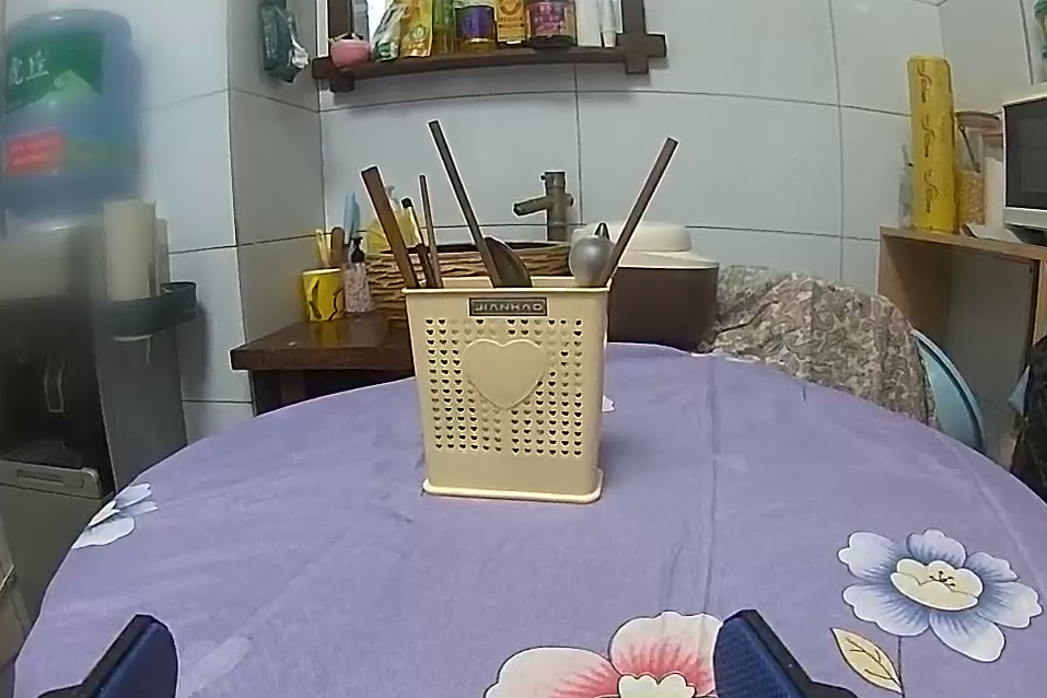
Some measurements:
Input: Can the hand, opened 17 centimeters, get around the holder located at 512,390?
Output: Yep
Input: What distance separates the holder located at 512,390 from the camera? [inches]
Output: Somewhere near 18 inches.
